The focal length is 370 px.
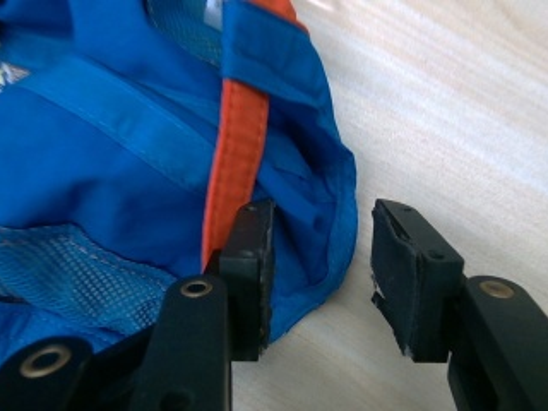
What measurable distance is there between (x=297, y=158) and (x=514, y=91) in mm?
82

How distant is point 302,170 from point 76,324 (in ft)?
0.244

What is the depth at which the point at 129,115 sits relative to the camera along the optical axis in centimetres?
9.2

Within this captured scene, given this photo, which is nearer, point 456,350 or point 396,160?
point 456,350

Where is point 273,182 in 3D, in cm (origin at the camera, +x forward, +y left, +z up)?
(9.2, 0.0, 0.6)

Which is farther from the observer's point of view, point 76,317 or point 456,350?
point 76,317

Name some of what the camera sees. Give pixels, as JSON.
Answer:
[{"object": "orange band", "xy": [238, 144]}]

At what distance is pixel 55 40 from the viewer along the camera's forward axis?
15.5cm

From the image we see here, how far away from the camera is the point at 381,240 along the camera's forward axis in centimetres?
9.5

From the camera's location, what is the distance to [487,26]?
0.130m

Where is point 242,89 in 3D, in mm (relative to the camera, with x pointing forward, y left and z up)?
(95, 8, 29)

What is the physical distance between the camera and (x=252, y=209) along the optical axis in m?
0.088

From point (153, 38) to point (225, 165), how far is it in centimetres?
4.1

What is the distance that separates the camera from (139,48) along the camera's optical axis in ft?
0.331

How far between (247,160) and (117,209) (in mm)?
35

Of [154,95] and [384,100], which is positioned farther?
[384,100]

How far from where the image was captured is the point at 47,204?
93mm

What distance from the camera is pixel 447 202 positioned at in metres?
0.123
